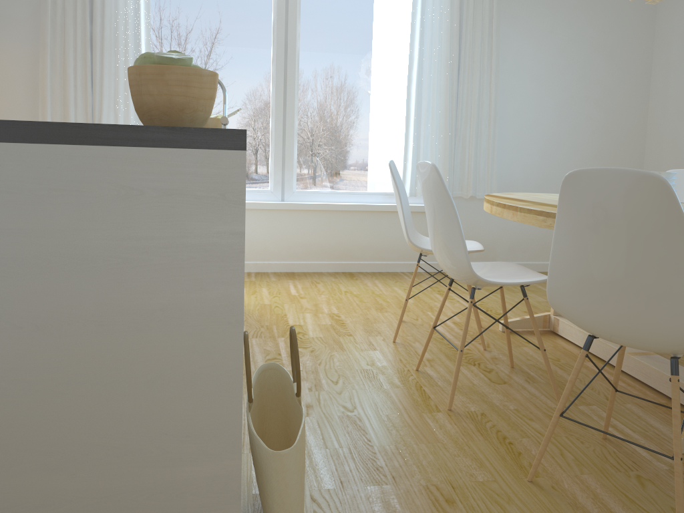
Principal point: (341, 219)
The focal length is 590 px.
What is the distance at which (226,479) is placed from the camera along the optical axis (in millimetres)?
1177

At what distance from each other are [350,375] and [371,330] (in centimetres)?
66

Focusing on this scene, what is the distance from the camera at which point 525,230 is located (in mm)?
4931

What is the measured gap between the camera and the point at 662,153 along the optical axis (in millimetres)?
4833

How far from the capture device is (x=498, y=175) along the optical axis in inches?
191

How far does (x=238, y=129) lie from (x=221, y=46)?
3603 millimetres

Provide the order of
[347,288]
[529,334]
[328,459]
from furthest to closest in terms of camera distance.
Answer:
1. [347,288]
2. [529,334]
3. [328,459]

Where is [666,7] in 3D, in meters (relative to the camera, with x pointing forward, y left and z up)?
(4.81, -2.64, 1.73)

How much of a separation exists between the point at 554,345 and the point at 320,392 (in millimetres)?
1335

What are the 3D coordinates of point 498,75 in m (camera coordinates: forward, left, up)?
(4.69, -1.24, 1.14)

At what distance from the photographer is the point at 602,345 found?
2.74 metres

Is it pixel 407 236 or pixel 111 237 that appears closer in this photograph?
pixel 111 237

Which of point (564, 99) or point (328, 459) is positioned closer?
point (328, 459)

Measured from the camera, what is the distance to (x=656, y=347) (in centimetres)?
146

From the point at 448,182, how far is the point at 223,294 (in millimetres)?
3659

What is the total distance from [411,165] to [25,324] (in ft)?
12.3

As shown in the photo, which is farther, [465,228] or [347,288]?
[465,228]

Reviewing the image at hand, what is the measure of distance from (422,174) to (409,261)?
101 inches

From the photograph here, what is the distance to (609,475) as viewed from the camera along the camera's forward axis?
68.4 inches

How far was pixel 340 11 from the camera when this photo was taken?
457cm

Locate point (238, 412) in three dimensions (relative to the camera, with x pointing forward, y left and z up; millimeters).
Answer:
(1166, 203, -381)

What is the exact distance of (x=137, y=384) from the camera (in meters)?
1.13

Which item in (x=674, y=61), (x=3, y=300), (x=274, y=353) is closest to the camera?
(x=3, y=300)
